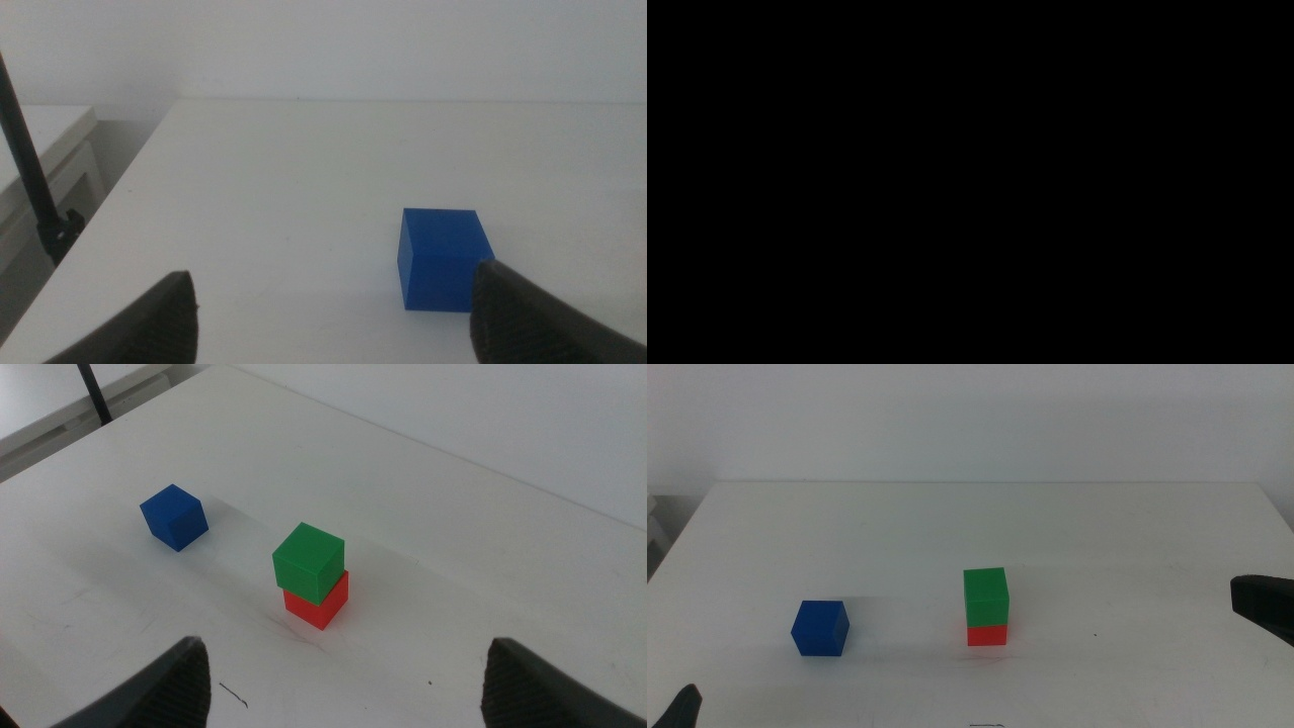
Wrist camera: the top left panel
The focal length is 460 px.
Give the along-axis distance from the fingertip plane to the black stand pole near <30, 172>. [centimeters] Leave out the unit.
28.5
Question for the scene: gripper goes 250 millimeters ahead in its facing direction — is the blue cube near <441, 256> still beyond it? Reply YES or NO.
NO.
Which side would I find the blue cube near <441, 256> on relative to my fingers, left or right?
right
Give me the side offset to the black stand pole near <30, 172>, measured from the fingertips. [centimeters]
left: 26.4
